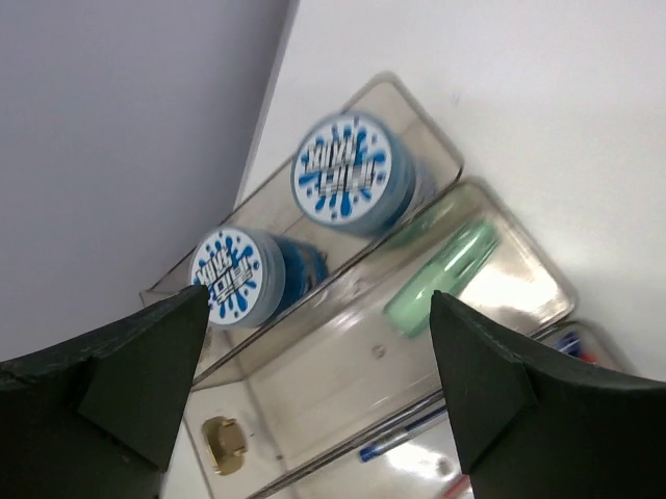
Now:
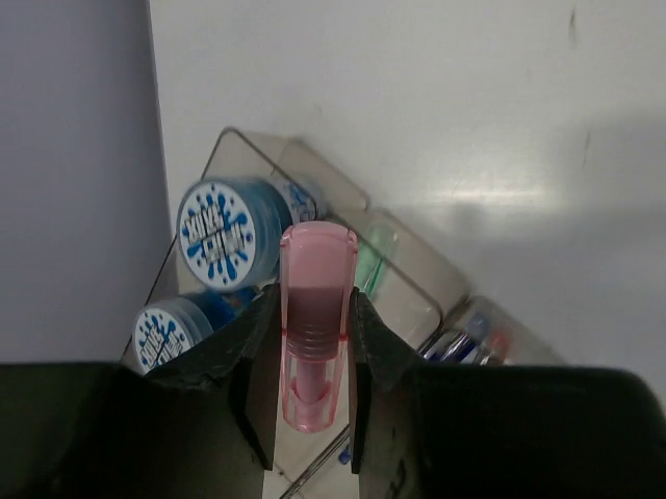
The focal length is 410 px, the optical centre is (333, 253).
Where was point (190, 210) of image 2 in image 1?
[320, 139]
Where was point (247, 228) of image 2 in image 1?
[382, 168]
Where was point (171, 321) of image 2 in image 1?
[249, 246]
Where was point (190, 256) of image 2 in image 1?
[301, 184]
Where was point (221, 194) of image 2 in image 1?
[362, 130]
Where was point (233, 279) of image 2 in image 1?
[345, 215]
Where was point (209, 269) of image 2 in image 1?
[319, 201]
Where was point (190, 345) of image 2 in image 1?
[264, 277]
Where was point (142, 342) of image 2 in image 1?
[202, 262]
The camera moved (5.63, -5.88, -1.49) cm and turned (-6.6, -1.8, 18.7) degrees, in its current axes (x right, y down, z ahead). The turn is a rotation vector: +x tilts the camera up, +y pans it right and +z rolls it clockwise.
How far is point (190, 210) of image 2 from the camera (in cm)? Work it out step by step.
Same point in image 1: (320, 139)
Lens distortion: small
With the camera's turn undone = (320, 139) rotated by (6.6, 1.8, -18.7) degrees = (287, 96)
Disparity in y = 96 - 210 = -114 px
Pixels from centre = 96 - 253 = -157 px
Depth = (focal length · move down - pixels from centre · move ahead) / disparity = (410 · (-5.88) - (-157) · (-1.49)) / (-114) = (-2410.8 - 233.93) / (-114) = -2644.73 / (-114) = 23.2 cm
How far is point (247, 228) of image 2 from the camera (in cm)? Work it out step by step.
Same point in image 1: (382, 168)
Lens distortion: small
With the camera's turn undone = (382, 168) rotated by (6.6, 1.8, -18.7) degrees = (358, 104)
Disparity in y = 104 - 228 = -124 px
Pixels from centre = 104 - 253 = -149 px
Depth = (focal length · move down - pixels from centre · move ahead) / disparity = (410 · (-5.88) - (-149) · (-1.49)) / (-124) = (-2410.8 - 222.01) / (-124) = -2632.81 / (-124) = 21.2 cm
